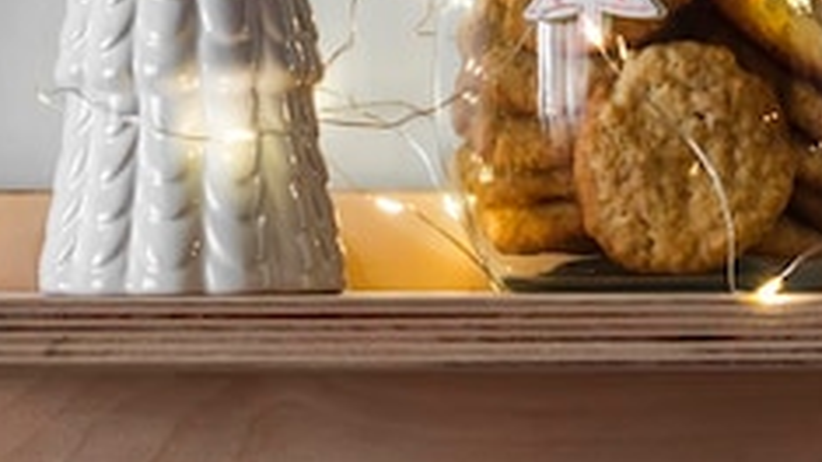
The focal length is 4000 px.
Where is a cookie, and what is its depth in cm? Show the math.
Pixel: (683, 162)
Edge pixels: (641, 271), (722, 50)
Apparent span = √((722 - 641)² + (271 - 50)²) = 235 px
True span ≈ 6.5 cm
Depth = focal length · true span / apparent span = 4000 · 6.5 / 235 = 110.6 cm
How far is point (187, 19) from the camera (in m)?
1.11
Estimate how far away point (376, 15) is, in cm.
124.4
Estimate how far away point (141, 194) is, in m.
1.10
